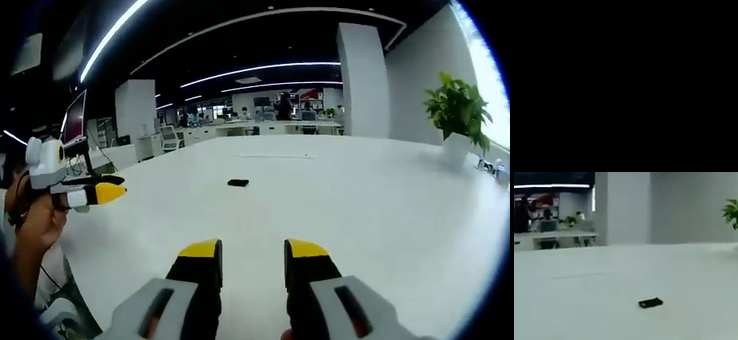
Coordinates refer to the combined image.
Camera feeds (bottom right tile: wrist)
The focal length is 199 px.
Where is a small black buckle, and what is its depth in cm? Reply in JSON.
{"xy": [650, 302], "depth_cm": 32.2}
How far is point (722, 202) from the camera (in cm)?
237.5
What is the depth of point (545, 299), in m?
0.323
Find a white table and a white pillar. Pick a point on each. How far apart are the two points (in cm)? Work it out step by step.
White table: pixel (592, 301), depth ~ 32.6 cm
White pillar: pixel (622, 180), depth ~ 280.6 cm
Difference in the image plane ~ 116.1 cm
Depth difference = 280.6 - 32.6 = 248.0 cm
Distance = sqrt(difference in the image plane**2 + depth difference**2) = sqrt(116.1**2 + 248.0**2) = 273.8 cm
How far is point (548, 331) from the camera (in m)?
0.223
